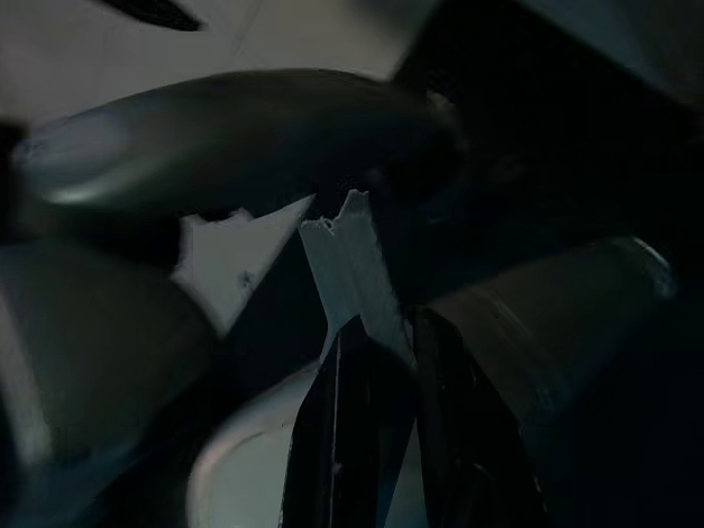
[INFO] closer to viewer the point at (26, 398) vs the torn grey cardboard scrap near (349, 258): The torn grey cardboard scrap near (349, 258).
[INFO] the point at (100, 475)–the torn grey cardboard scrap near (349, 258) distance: 0.14 m.
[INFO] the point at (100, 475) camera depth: 0.17 m.
